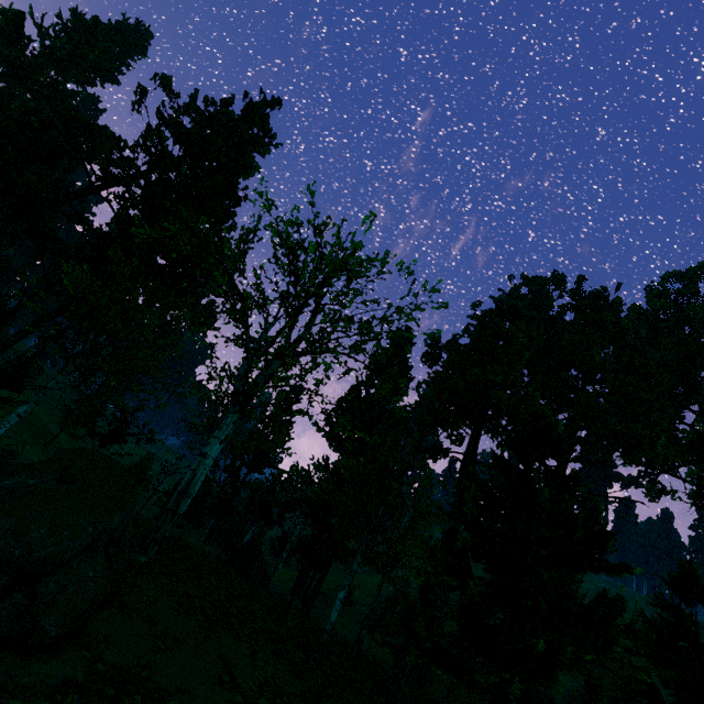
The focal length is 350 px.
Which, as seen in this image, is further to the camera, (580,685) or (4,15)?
(4,15)

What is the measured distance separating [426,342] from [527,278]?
76.8 ft

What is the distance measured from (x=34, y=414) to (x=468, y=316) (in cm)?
5466

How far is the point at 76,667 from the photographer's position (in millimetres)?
9430

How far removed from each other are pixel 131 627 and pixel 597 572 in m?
16.1

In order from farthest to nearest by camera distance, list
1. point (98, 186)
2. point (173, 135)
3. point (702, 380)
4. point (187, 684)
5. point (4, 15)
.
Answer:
1. point (4, 15)
2. point (702, 380)
3. point (173, 135)
4. point (98, 186)
5. point (187, 684)

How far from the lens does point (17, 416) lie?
19.7 metres

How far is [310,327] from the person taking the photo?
2316 centimetres

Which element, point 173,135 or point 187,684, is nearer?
point 187,684

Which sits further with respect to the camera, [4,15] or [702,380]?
[4,15]

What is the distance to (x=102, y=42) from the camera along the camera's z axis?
215ft

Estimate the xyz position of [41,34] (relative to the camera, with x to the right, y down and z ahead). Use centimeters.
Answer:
(-4999, -5105, 5662)

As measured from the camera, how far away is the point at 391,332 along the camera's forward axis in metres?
21.8

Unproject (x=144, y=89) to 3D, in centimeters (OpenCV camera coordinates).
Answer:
(-1795, -2271, 3047)

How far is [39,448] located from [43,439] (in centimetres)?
381

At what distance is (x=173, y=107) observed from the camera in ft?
112

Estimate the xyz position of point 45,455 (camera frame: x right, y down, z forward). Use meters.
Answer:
(-34.00, 11.54, 39.06)

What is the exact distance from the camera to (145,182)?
29.1 meters

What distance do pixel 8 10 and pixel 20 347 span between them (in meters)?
52.9

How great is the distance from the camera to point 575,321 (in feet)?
148

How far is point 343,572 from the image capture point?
59.3 meters

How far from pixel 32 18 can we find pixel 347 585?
296ft

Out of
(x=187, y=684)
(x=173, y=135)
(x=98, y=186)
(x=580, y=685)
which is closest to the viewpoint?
(x=187, y=684)
